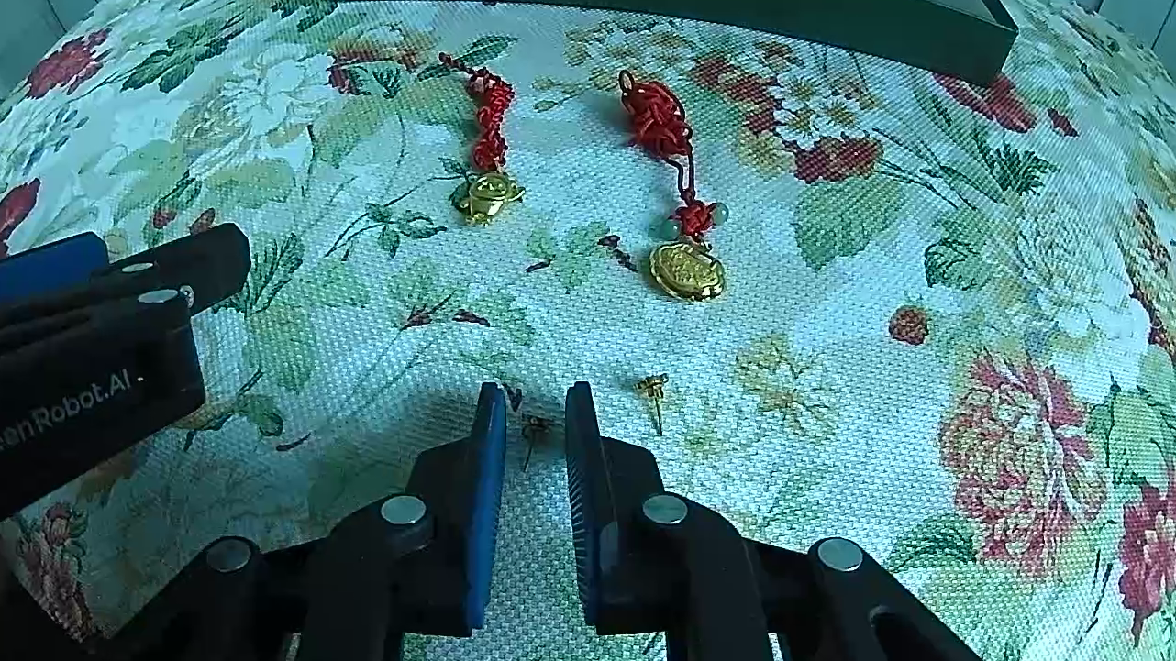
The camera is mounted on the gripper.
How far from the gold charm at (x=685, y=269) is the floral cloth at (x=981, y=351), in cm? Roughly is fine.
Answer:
Roughly 10 centimetres.
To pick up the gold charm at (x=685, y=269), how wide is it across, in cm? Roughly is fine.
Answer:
2 centimetres wide.
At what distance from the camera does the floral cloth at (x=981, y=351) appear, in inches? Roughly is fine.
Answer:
Around 5 inches.
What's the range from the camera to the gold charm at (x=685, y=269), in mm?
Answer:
I'd estimate 145 millimetres.
